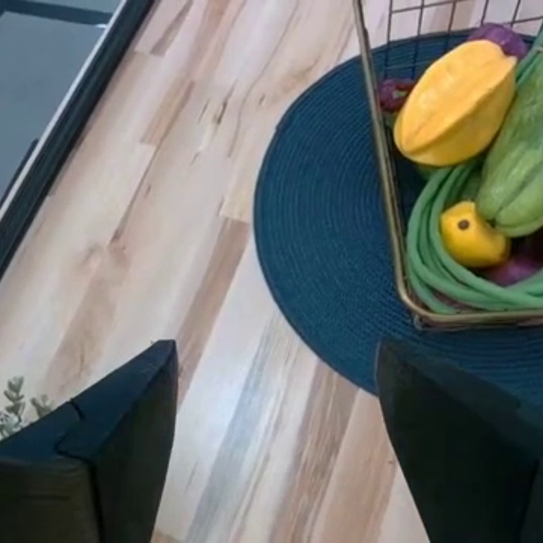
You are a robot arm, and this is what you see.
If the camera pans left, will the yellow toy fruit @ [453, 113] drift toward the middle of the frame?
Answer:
no
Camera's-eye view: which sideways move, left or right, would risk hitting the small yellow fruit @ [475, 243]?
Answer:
right
